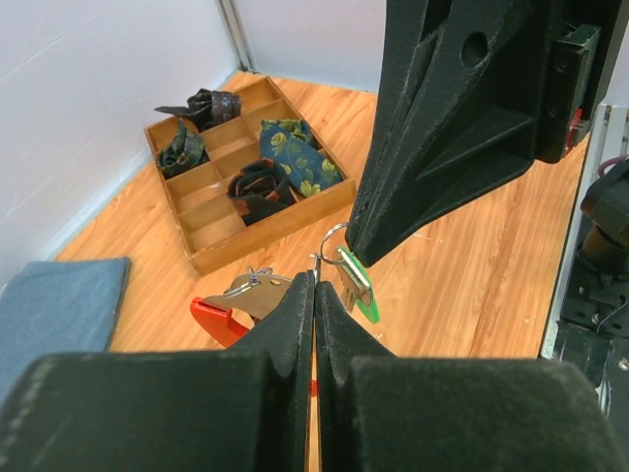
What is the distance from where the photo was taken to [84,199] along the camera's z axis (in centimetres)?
70.5

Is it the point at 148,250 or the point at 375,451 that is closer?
the point at 375,451

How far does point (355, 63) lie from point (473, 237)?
1.497 feet

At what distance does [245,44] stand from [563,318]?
821 millimetres

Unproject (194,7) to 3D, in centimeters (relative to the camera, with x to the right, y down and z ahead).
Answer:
(-23.7, -45.1, 79.0)

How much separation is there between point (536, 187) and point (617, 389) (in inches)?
11.29

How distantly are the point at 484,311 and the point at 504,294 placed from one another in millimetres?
35

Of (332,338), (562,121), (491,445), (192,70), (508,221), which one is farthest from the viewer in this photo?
(192,70)

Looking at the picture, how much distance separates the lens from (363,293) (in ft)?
0.508

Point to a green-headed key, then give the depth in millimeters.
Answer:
[358, 284], 152 millimeters

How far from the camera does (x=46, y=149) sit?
0.628m

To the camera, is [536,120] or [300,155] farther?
[300,155]

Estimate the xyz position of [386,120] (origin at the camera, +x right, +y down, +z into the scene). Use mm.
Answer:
(25, -41, 142)

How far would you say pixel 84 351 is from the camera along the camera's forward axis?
0.523 m

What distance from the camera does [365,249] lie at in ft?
0.489

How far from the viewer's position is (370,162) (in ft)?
0.482

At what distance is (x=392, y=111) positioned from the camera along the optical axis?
0.139 meters

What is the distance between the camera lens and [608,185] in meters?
0.399
